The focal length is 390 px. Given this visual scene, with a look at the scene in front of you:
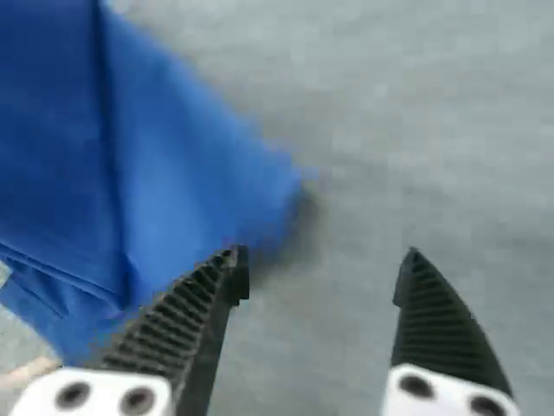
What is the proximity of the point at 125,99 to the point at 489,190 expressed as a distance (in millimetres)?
234

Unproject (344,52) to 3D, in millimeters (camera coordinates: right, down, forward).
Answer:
(45, -94, 245)

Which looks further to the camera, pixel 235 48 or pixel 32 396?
pixel 235 48

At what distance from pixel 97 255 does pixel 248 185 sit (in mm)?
109

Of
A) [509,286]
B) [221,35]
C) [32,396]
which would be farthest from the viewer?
[221,35]

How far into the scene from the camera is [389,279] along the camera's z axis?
23.7 centimetres

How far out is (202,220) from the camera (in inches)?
9.96

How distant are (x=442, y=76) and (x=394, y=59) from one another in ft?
0.099

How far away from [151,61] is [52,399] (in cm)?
23.1

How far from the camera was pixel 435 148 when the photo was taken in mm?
235

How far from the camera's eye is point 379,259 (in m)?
0.238

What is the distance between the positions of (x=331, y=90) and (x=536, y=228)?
0.144 metres

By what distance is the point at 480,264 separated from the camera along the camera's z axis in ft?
0.754

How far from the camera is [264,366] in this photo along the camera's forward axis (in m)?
0.248

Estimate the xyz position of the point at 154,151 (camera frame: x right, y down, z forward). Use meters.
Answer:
(-0.077, -0.034, 0.259)

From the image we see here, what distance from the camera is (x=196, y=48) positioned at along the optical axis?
0.260m

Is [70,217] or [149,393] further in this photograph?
[70,217]

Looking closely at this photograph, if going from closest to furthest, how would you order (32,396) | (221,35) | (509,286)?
(32,396) → (509,286) → (221,35)

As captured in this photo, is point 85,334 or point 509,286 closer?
point 509,286

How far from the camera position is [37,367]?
10.60 inches

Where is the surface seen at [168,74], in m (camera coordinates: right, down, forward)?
(-0.067, -0.084, 0.256)

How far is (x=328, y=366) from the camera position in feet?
0.795

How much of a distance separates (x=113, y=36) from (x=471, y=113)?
230 mm
